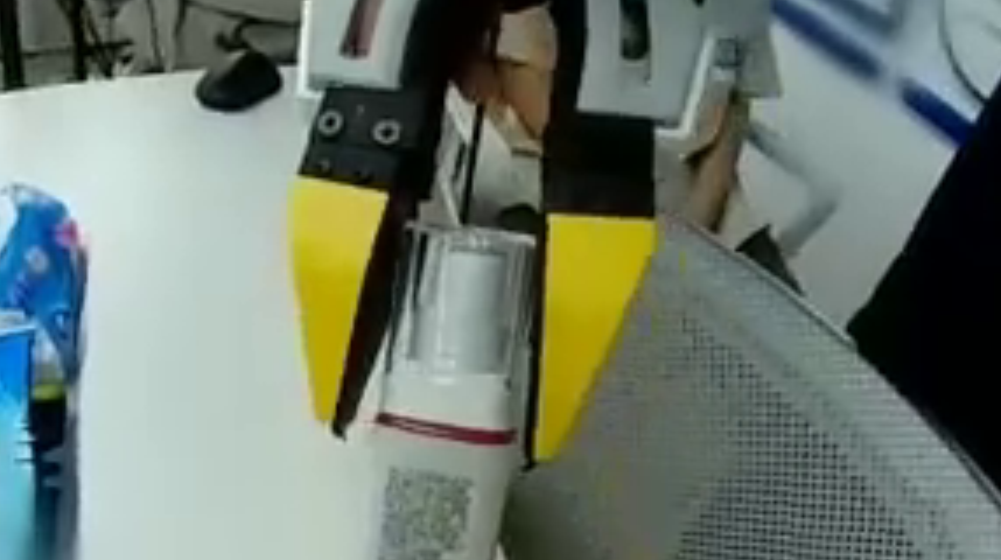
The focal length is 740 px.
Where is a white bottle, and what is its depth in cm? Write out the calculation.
Position in the image: (449, 425)
Edges: (376, 485), (502, 499)
Size in pixels = sqrt((502 - 376)^2 + (499 - 485)^2) = 127 px
Real size: about 2.5 cm
Distance = focal length * real size / size in pixels = 740 * 2.5 / 127 = 14.6 cm
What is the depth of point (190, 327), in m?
0.421
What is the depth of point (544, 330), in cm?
13.2
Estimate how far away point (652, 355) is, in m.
0.309
